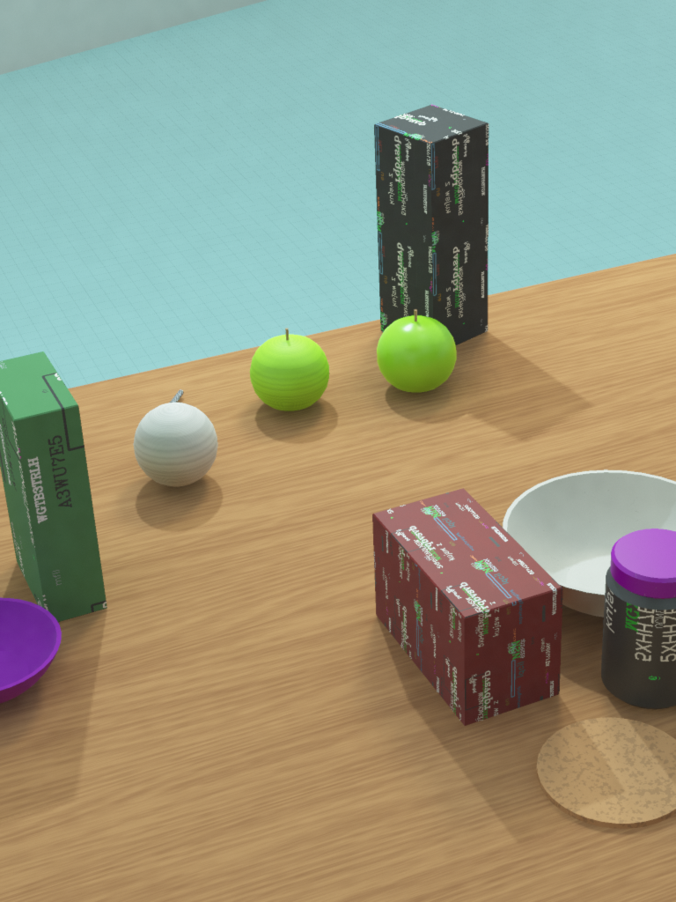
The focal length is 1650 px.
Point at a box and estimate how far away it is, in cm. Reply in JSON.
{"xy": [433, 219], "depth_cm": 138.6}
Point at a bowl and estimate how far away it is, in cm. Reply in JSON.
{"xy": [587, 526], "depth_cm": 118.3}
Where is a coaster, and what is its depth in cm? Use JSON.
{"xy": [610, 772], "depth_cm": 97.8}
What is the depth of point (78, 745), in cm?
102.5
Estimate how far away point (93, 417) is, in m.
1.38
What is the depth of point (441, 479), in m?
1.27
